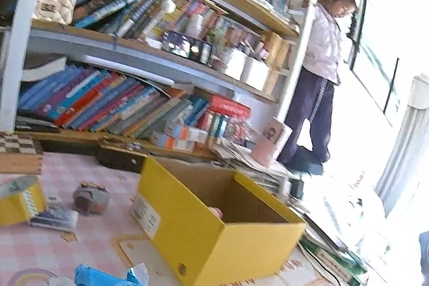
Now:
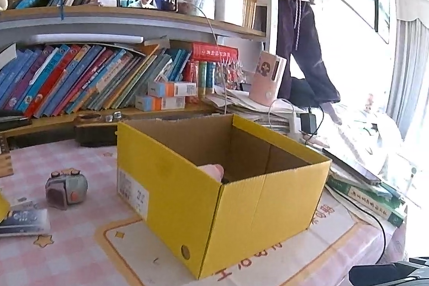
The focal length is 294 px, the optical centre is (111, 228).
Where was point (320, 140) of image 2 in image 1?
[303, 205]
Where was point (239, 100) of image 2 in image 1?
[241, 156]
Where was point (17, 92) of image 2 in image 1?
[53, 101]
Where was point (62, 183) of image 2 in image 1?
[89, 194]
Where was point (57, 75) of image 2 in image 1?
[91, 95]
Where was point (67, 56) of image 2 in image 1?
[105, 80]
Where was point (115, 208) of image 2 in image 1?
[128, 224]
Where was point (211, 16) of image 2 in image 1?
[237, 77]
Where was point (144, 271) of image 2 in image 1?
[148, 278]
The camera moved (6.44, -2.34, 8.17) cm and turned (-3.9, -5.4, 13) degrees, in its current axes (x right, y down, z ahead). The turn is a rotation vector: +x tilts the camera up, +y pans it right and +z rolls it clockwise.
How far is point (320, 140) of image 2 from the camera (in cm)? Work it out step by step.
Match in image 1: (303, 205)
Lens distortion: too large to triangulate
Estimated depth ≈ 64.7 cm
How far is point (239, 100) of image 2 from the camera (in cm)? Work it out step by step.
Match in image 1: (241, 156)
Lens distortion: too large to triangulate
Estimated depth ≈ 72.7 cm
